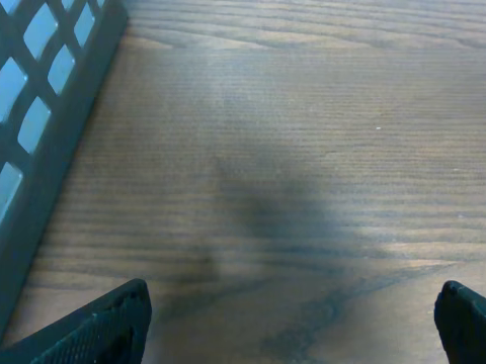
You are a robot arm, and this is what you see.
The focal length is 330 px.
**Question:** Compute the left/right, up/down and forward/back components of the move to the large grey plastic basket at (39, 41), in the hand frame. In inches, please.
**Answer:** 4.4 inches to the left / 2.5 inches up / 3.5 inches forward

